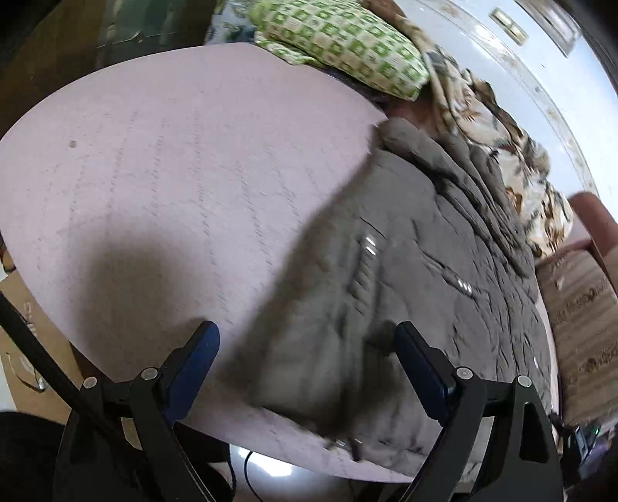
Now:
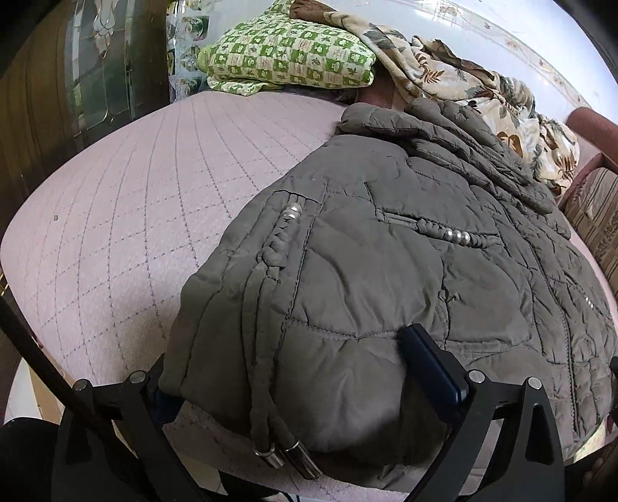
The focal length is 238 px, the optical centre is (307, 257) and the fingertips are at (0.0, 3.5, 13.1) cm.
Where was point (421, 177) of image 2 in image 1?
[446, 223]
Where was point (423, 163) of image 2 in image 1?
[448, 206]
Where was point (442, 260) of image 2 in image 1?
[454, 305]
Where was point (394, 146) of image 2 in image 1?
[427, 180]
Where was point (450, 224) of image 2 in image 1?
[461, 276]
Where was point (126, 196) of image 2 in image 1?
[172, 147]
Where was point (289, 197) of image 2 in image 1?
[365, 227]
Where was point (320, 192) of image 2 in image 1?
[385, 226]
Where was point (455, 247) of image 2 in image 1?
[461, 296]
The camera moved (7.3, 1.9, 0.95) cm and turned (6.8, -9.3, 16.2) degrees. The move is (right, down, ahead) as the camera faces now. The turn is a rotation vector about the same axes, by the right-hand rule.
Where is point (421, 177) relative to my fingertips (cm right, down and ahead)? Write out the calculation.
Match in image 1: (446, 223)
Lens distortion: too large to triangulate
Depth ≈ 21.7 cm
Right of the camera ≈ 11.8 cm
Down from the camera ≈ -8.3 cm
Offset = (right, down, depth) - fingertips = (11.8, -8.3, 21.7) - (0.0, 3.5, 13.1) = (11.8, -11.8, 8.6) cm
Would the fingertips close on that exact spot? no
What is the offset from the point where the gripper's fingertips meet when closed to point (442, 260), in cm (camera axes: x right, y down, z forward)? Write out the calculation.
Match in image 1: (454, 305)
Lens distortion: too large to triangulate
Depth ≈ 13.6 cm
Right of the camera ≈ 8.7 cm
Down from the camera ≈ 0.2 cm
Offset = (right, down, depth) - fingertips = (8.7, 0.2, 13.6) - (0.0, 3.5, 13.1) = (8.7, -3.3, 0.5) cm
Would the fingertips close on that exact spot? no
